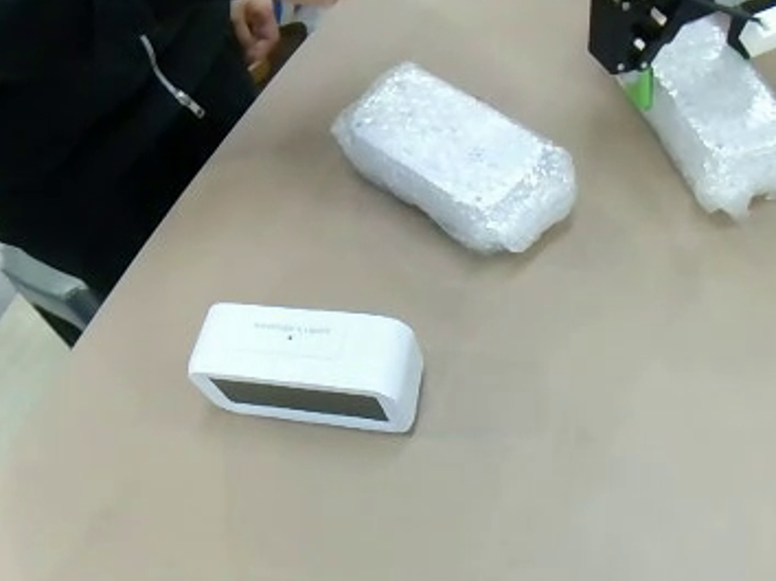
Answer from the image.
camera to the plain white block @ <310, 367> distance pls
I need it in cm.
44.9 cm
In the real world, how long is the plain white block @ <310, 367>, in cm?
13.9 cm
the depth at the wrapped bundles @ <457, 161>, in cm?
50.6 cm
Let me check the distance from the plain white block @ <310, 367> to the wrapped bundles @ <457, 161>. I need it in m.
0.173 m
